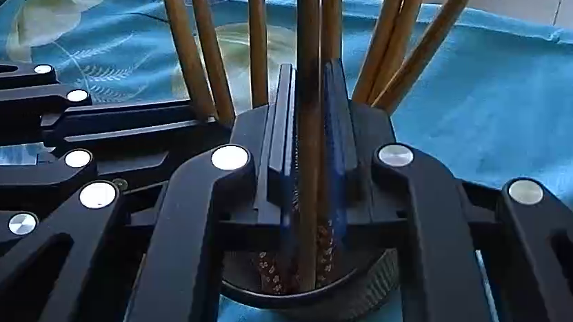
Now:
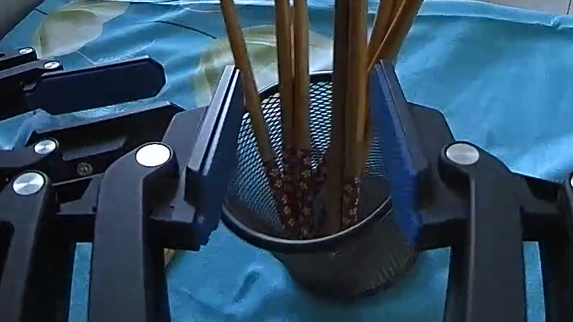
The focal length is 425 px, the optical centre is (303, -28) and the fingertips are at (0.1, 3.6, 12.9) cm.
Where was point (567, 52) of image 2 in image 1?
[565, 68]
